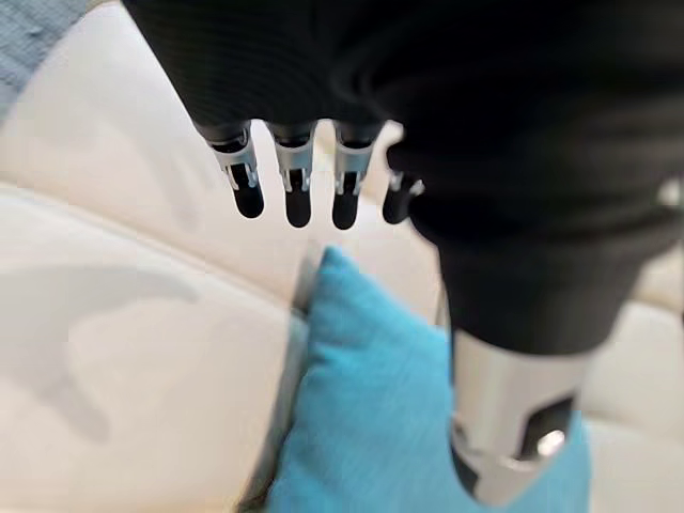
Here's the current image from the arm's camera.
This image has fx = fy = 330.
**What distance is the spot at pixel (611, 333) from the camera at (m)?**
Around 0.059 meters

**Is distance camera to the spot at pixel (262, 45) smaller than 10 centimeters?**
Yes

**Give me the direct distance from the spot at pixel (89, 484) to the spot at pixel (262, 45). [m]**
Around 0.247 meters

